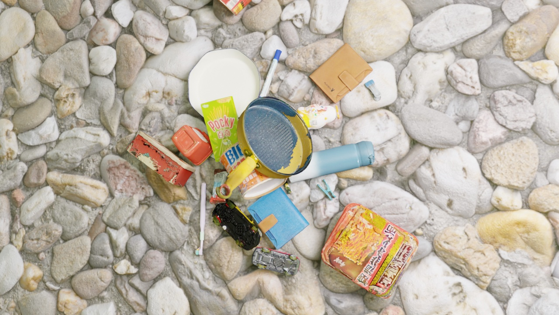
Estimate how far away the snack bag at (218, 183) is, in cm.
104.6
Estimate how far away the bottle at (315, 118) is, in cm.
101.6
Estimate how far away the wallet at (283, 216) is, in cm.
101.7
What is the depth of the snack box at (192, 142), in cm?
105.3
